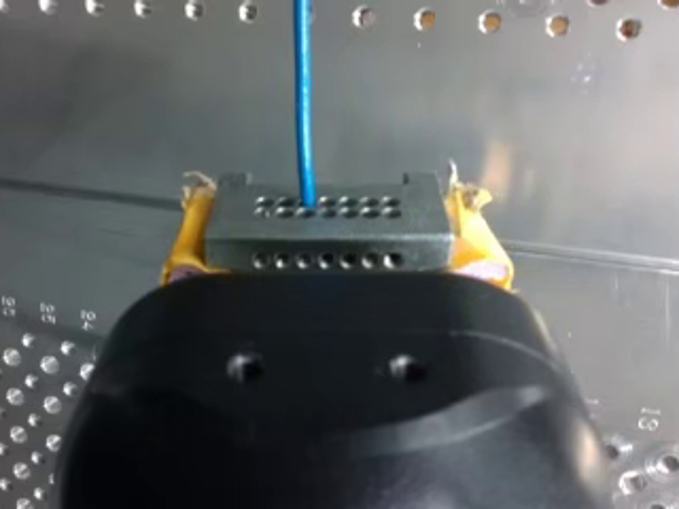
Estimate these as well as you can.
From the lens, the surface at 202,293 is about 3.5 inches away.
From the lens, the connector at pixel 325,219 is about 4.8 inches away.
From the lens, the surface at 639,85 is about 7.8 inches away.
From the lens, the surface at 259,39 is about 8.7 inches away.
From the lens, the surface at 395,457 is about 2.6 inches away.
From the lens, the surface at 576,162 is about 8.2 inches away.
